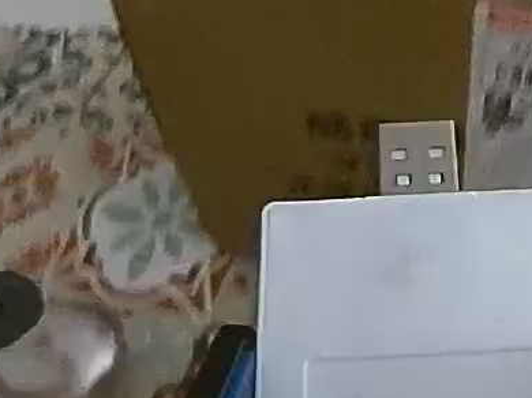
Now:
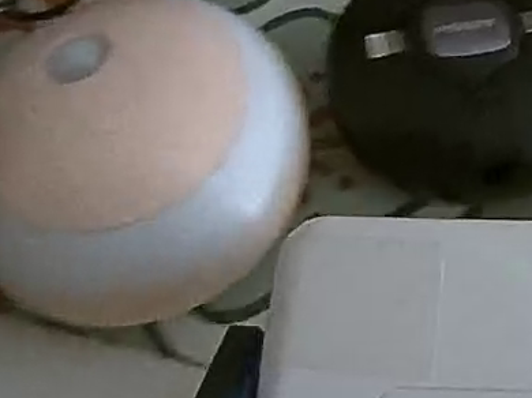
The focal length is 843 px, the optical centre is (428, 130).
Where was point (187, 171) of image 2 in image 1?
out of view
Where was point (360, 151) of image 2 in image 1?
out of view
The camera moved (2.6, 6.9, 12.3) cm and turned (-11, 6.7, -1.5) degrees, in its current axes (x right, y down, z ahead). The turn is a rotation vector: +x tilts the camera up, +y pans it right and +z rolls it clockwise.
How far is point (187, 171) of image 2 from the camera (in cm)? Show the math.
In image 1: out of view, so can't triangulate
Depth by eye ≈ 13.7 cm
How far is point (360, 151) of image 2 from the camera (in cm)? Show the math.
In image 1: out of view, so can't triangulate
Depth by eye ≈ 16.2 cm
